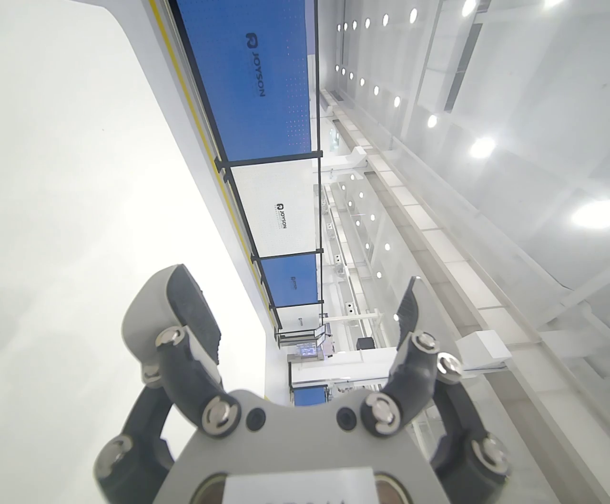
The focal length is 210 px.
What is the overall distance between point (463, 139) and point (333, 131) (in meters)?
3.726

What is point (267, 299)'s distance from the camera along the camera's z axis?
9.653 feet

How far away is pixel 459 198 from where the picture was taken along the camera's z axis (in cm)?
332.1

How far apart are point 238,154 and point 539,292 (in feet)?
12.324

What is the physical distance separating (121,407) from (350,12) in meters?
8.038

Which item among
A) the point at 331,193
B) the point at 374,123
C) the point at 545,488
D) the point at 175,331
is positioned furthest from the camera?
the point at 331,193

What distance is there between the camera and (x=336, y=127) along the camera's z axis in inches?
238.38

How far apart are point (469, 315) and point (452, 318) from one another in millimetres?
279

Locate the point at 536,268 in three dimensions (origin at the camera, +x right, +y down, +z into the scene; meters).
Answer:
(2.898, 0.170, 2.580)

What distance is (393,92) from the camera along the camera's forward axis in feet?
14.136

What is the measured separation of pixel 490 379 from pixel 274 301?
3.114 metres

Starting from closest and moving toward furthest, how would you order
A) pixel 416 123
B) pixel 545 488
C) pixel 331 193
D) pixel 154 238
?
pixel 154 238 < pixel 545 488 < pixel 416 123 < pixel 331 193

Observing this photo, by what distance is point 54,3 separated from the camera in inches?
6.67

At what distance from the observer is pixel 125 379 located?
0.224 meters

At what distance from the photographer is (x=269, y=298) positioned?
9.247 ft

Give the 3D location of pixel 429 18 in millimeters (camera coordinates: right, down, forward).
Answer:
(2005, -3617, 3255)

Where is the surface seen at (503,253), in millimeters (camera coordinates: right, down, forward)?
(2801, -22, 2889)

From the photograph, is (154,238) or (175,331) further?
(154,238)

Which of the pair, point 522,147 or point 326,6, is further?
point 326,6

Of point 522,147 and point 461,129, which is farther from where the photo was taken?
point 461,129

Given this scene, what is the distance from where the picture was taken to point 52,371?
159 millimetres

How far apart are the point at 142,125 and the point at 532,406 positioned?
13.475ft

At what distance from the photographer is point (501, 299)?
3.030m
